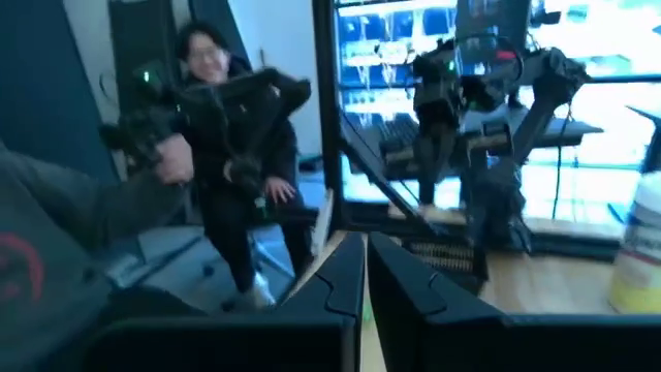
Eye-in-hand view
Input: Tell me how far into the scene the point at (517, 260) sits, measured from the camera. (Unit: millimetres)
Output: 665 millimetres
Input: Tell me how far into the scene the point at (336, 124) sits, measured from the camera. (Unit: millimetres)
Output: 716 millimetres
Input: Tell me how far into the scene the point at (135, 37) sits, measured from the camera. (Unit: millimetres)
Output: 2295 millimetres
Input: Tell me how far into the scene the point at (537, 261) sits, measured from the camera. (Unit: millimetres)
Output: 656 millimetres
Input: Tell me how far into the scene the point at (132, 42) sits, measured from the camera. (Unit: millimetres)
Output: 2309 millimetres
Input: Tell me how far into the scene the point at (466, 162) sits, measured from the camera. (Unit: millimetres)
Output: 464 millimetres
